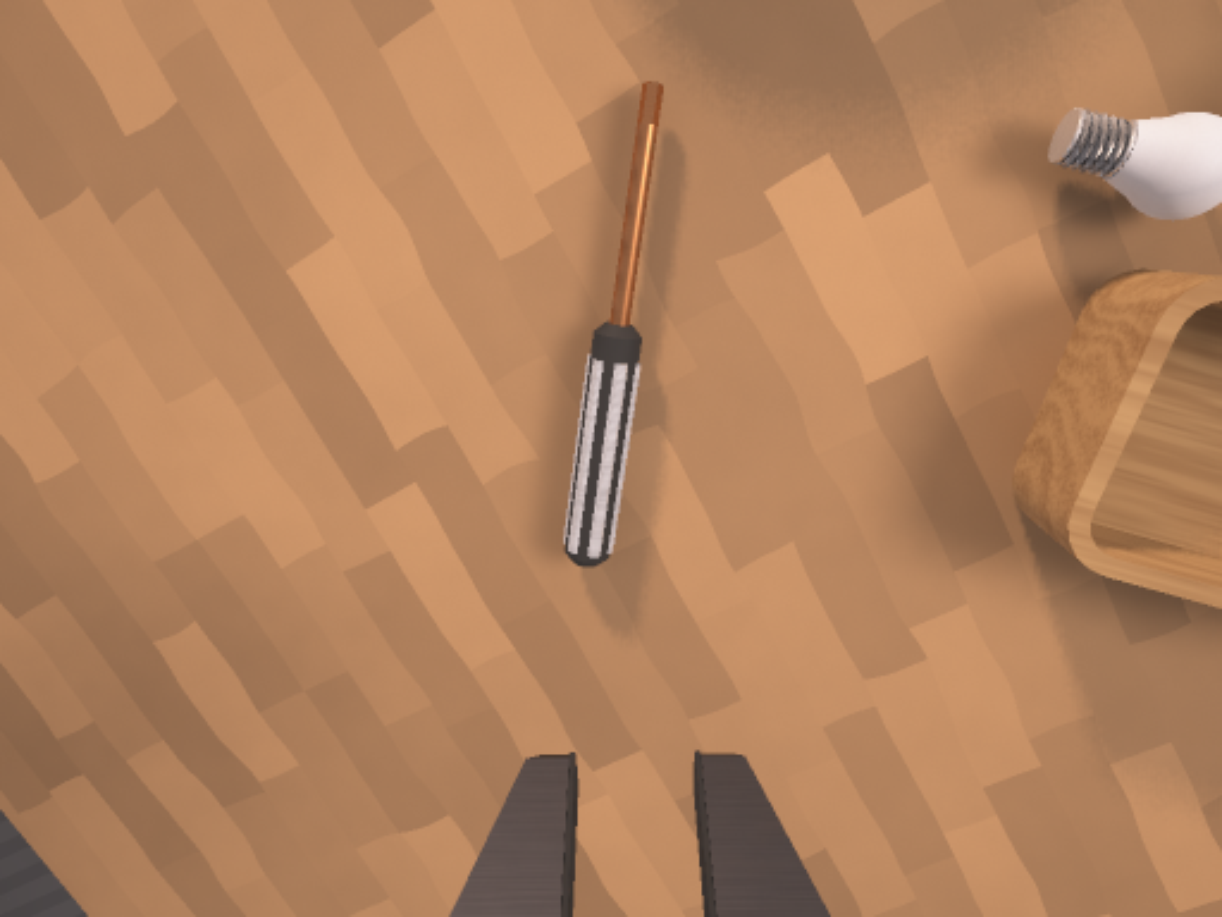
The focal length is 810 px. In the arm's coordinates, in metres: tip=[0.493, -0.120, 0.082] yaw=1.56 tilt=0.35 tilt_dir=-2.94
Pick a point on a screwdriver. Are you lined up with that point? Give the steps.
Screwdriver: pixel (612, 373)
Where the gripper would land: (658, 523)
Gap right in the picture ≈ -0.013 m
Gap up in the picture ≈ 0.050 m
Picture right, in the arm's axes = (cos(yaw), sin(yaw)) = (cos(1.56), sin(1.56)) = (0.011, 1.000)
Picture up, in the arm's axes = (-sin(yaw), cos(yaw)) = (-1.000, 0.011)
Move = gap right × picture right + gap up × picture up = -0.013 × (0.011, 1.000) + 0.050 × (-1.000, 0.011) = (-0.050, -0.012) m
Goal = tip + move = (0.493, -0.120) + (-0.050, -0.012) = (0.443, -0.132) m
Length of the move = √((-0.050)² + (-0.012)²) = 0.051 m
Lined up (within 0.02 m)? 0.051 ≥ 0.02, so no
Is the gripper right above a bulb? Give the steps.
Bulb: pixel (1146, 158)
Where the gripper would land: (658, 523)
Gap right in the picture ≈ 0.116 m
Gap up in the picture ≈ 0.100 m
Picture right, in the arm's axes = (cos(yaw), sin(yaw)) = (cos(1.56), sin(1.56)) = (0.011, 1.000)
Picture up, in the arm's axes = (-sin(yaw), cos(yaw)) = (-1.000, 0.011)
Move = gap right × picture right + gap up × picture up = 0.116 × (0.011, 1.000) + 0.100 × (-1.000, 0.011) = (-0.099, 0.117) m
Goal = tip + move = (0.493, -0.120) + (-0.099, 0.117) = (0.394, -0.003) m
Length of the move = √((-0.099)² + 0.117²) = 0.153 m
Lined up (within 0.02 m)? 0.153 ≥ 0.02, so no
